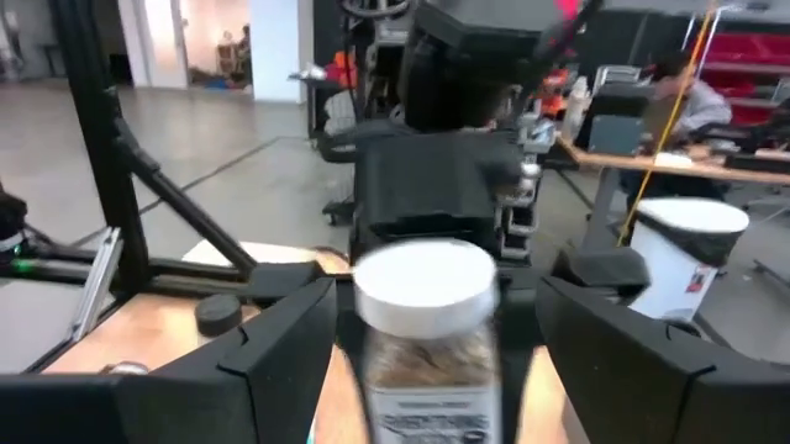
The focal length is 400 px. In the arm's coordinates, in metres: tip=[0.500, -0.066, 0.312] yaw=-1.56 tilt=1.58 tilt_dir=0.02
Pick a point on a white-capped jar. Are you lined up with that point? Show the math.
White-capped jar: at (424, 279)
Going straight down, the gripper lands at: (430, 330)
Gap right in the image ~ -0.002 m
Gap up in the image ~ 0.015 m
Image right, in the arm's axes = (cos(yaw), sin(yaw)) = (cos(-1.56), sin(-1.56)) = (0.011, -1.000)
Image up, in the arm's axes = (-sin(yaw), cos(yaw)) = (1.000, 0.011)
Move = gap right * image right + gap up * image up = -0.002 * (0.011, -1.000) + 0.015 * (1.000, 0.011) = (0.015, 0.002) m
Target = tip + move = (0.500, -0.066) + (0.015, 0.002) = (0.515, -0.064) m
Length of the move = sqrt(0.015**2 + 0.002**2) = 0.015 m
Lined up (within 0.02 m)? 0.015 < 0.02, so yes
